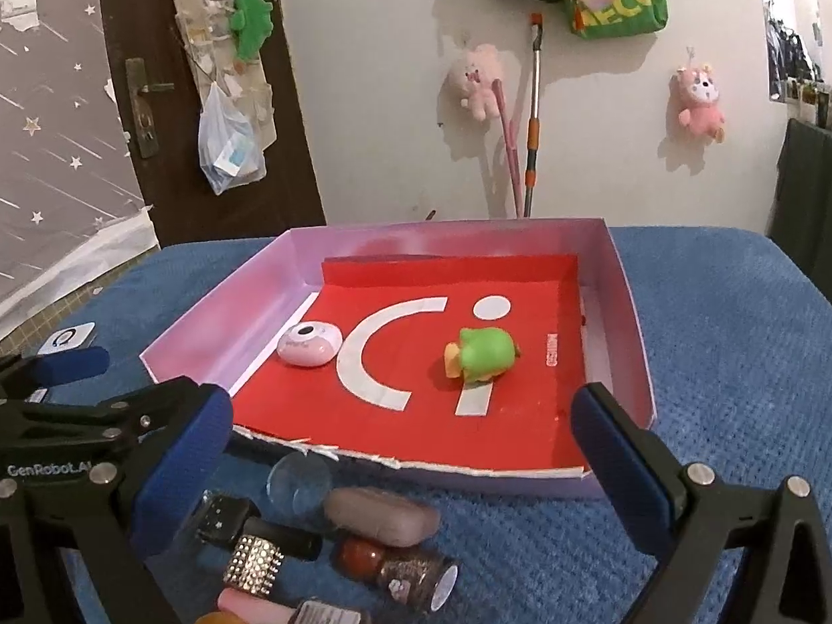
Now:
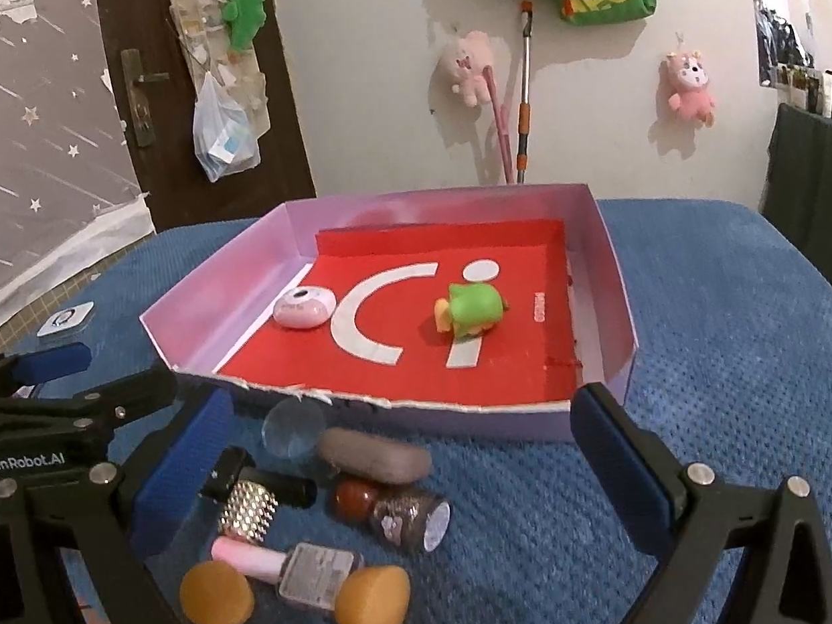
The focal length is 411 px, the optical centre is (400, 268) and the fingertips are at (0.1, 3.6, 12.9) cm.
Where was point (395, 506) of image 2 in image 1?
[403, 568]
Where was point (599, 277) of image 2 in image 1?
[613, 318]
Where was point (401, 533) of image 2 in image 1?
[408, 595]
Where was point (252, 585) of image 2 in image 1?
out of view
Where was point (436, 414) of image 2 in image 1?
[446, 475]
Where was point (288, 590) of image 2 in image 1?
out of view
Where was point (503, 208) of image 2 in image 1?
[514, 241]
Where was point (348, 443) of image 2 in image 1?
[355, 505]
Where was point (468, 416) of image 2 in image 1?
[478, 478]
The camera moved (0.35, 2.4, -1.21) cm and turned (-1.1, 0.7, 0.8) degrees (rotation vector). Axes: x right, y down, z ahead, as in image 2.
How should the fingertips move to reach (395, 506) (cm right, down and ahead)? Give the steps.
In image 1: (403, 568)
Lens distortion: too large to triangulate
Estimated depth: about 15.8 cm
Right of the camera: about -0.2 cm
Down from the camera: about 10.4 cm
Offset = (right, down, depth) - fingertips = (-0.2, 10.4, 15.8) - (0.1, 3.6, 12.9) = (-0.3, 6.8, 2.9) cm
Between the fingers? no
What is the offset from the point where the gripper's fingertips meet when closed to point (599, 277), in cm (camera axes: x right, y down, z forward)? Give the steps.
In image 1: (613, 318)
Lens distortion: too large to triangulate
Estimated depth: about 26.7 cm
Right of the camera: about 14.1 cm
Down from the camera: about 0.6 cm
Offset = (right, down, depth) - fingertips = (14.1, 0.6, 26.7) - (0.1, 3.6, 12.9) = (14.0, -3.0, 13.8) cm
Between the fingers? no
